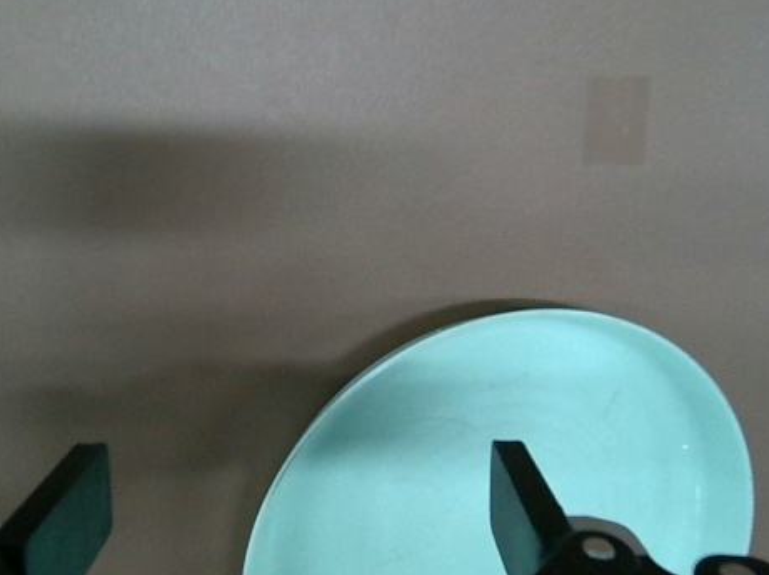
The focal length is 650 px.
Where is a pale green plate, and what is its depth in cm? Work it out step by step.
Pixel: (374, 512)
Endpoints: (269, 490), (738, 425)
Size in pixels = sqrt((738 - 269)^2 + (490 - 425)^2) = 473 px
Real size: about 16.6 cm
Depth = focal length * real size / size in pixels = 650 * 16.6 / 473 = 22.8 cm
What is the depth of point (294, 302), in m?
0.204
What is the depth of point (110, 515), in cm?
15.2
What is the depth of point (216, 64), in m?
0.187
